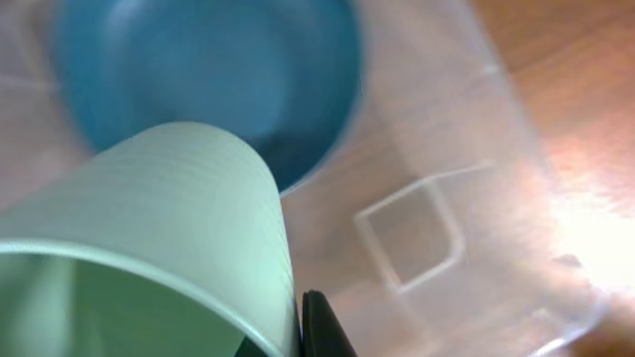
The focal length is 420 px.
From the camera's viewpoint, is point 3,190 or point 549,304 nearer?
point 3,190

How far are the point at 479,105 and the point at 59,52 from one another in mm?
330

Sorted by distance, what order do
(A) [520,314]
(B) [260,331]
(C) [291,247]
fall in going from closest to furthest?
1. (B) [260,331]
2. (C) [291,247]
3. (A) [520,314]

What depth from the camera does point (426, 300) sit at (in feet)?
1.212

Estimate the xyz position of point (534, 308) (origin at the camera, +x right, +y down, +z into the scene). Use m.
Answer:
(0.192, 0.115, 0.384)

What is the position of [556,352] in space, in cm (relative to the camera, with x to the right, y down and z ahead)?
(21.2, 15.5, 38.6)

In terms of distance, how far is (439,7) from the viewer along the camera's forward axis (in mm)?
369

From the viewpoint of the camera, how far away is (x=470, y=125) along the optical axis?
374 millimetres

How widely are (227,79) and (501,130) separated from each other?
241 mm

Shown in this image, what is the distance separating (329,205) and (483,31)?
0.206 meters

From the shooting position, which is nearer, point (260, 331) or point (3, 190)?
point (260, 331)

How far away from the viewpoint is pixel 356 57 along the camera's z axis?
0.287 meters

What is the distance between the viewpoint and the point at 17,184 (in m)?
0.324

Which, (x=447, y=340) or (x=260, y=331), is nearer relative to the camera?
(x=260, y=331)

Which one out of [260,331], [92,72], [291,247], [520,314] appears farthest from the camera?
[520,314]

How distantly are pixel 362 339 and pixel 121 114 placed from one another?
0.264m

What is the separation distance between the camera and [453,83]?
37.1 centimetres

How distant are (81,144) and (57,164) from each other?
0.024m

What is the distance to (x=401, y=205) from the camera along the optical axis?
1.200 ft

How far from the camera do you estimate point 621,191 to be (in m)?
0.394

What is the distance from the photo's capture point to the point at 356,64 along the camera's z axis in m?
0.287

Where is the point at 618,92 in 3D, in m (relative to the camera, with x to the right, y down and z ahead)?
(0.276, -0.079, 0.392)

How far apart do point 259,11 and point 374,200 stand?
0.590 feet
